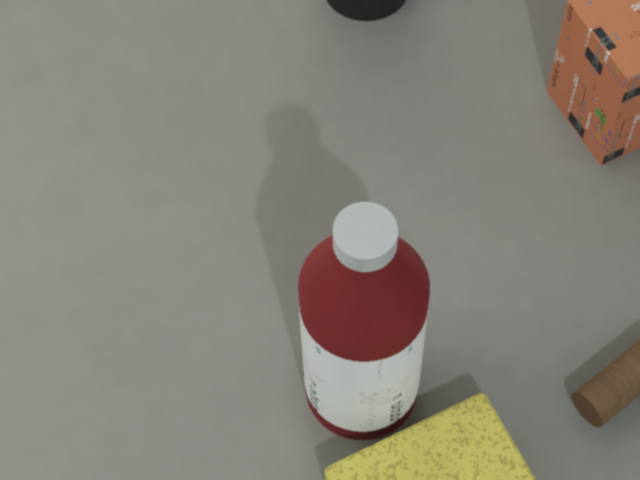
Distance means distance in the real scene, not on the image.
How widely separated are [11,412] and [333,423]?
189mm

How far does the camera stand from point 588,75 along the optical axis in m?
0.82

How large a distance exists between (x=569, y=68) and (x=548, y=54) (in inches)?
2.51

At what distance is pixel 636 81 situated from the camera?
0.79m

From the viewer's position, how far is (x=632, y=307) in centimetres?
81.7

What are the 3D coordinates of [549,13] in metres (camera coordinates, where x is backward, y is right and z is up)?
(-0.921, 0.155, 0.153)

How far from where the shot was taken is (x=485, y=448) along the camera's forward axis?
745 millimetres

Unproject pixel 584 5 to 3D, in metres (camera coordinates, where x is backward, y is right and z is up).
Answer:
(-0.804, 0.156, 0.138)

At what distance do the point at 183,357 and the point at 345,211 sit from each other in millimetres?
215

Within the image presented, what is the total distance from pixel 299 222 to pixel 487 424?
182mm

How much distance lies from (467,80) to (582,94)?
86 mm

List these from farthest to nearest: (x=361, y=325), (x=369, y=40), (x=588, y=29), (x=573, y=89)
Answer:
(x=369, y=40), (x=573, y=89), (x=588, y=29), (x=361, y=325)

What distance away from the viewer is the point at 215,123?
2.900ft

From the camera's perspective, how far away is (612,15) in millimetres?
800

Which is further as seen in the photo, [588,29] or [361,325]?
[588,29]

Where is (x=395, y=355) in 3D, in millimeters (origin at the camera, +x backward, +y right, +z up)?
(-682, 38, -58)

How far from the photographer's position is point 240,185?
86.2cm

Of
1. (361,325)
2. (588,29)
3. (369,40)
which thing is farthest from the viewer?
(369,40)

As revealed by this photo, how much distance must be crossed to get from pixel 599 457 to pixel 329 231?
0.696 feet

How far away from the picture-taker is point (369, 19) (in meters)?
0.92

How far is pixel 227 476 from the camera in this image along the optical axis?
2.532ft

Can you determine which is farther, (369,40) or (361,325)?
(369,40)
